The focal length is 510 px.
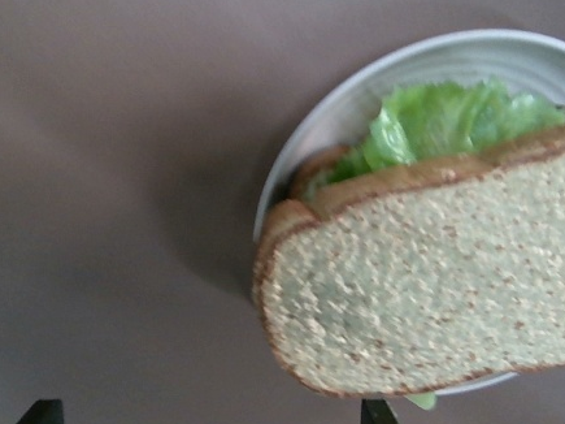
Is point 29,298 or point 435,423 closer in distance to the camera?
point 29,298

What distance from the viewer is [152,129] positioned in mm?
241

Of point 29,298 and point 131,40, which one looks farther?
point 29,298

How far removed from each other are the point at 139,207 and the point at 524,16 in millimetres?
205

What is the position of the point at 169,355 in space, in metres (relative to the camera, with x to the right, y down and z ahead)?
(-0.068, 0.086, 0.297)

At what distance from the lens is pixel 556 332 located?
0.733 ft

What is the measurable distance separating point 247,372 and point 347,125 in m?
0.164

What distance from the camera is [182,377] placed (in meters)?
0.305

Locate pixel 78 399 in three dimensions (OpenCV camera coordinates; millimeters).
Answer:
(-128, 118, 305)

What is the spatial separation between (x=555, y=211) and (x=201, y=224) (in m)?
0.160

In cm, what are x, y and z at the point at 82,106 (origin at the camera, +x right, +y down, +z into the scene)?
(-9.5, -5.0, 23.3)

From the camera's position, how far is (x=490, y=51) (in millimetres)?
225

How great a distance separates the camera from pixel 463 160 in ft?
0.660

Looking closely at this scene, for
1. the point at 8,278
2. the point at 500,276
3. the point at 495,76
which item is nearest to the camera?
the point at 500,276

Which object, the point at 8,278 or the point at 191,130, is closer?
the point at 191,130

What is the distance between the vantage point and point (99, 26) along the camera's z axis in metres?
0.220

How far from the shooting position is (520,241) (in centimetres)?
20.2

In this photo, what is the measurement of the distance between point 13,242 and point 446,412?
0.944 ft

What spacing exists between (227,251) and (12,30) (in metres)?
0.148

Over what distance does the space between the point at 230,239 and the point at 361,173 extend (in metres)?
0.086

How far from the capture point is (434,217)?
0.643ft

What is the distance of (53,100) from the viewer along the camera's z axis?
230 mm

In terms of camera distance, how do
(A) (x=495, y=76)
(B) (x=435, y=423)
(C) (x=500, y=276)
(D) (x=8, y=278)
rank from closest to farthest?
1. (C) (x=500, y=276)
2. (A) (x=495, y=76)
3. (D) (x=8, y=278)
4. (B) (x=435, y=423)
